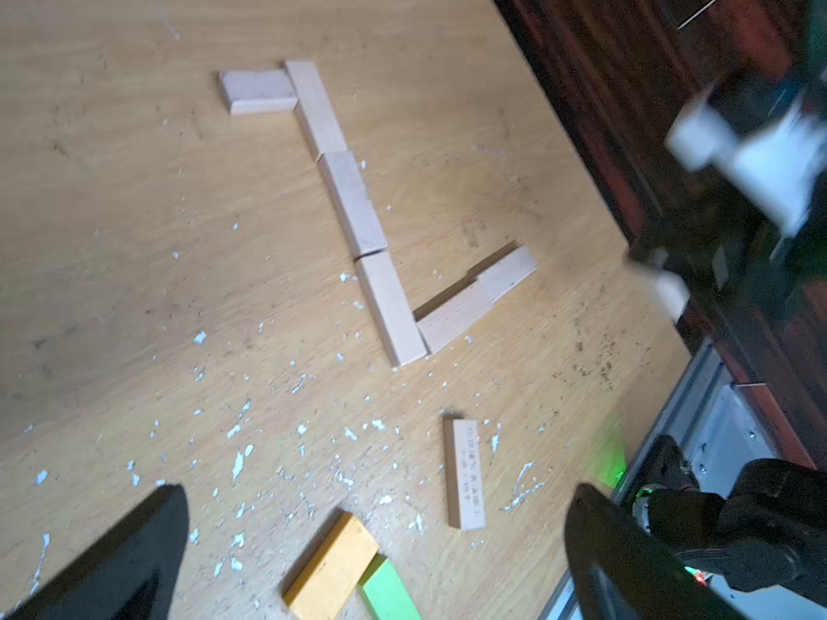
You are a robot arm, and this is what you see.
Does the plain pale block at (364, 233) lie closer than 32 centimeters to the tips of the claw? Yes
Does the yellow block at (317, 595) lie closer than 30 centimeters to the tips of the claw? Yes
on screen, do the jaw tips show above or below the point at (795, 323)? Below
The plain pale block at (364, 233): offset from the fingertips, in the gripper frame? 0.3 centimeters to the left, 2.9 centimeters down, 25.7 centimeters forward
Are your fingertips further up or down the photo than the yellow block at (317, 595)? Up
